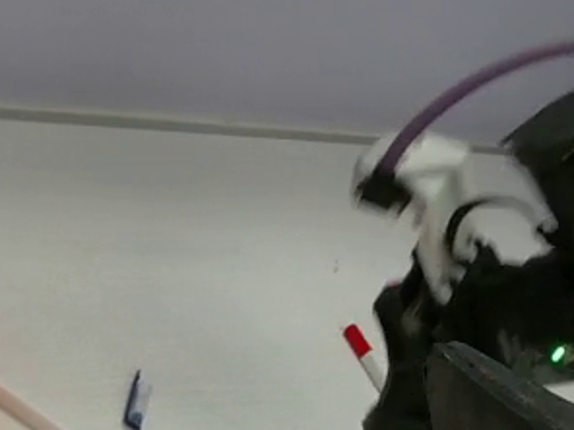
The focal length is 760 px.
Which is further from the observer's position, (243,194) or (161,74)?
(161,74)

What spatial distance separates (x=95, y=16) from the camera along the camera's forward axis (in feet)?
2.325

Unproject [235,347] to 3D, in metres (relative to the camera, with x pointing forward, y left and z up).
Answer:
(0.581, 0.040, -0.103)

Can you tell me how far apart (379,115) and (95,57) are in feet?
1.119

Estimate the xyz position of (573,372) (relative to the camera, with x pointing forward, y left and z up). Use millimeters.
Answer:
(328, -121, -68)

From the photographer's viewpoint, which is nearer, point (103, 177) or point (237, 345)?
point (237, 345)

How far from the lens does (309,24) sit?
31.15 inches

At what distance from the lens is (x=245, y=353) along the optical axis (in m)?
0.580

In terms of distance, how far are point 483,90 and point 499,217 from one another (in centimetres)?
17.3

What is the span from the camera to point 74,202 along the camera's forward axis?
64.0 cm

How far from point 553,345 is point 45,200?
44.3cm

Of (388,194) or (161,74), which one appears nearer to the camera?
(388,194)

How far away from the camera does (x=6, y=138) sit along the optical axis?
0.671m

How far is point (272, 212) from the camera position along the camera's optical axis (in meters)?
0.722

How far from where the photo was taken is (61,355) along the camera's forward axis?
0.518m

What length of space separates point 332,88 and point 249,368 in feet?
1.296

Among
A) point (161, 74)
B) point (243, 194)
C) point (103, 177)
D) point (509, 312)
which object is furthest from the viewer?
point (161, 74)

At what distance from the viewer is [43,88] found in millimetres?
741

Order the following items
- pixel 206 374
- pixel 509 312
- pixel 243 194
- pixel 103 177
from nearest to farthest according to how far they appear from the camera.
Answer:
1. pixel 509 312
2. pixel 206 374
3. pixel 103 177
4. pixel 243 194

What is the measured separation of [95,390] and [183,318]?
0.100m

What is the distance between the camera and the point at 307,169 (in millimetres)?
794

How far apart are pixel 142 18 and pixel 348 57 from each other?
0.758 feet

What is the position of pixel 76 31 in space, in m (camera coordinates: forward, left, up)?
(0.712, 0.198, 0.171)
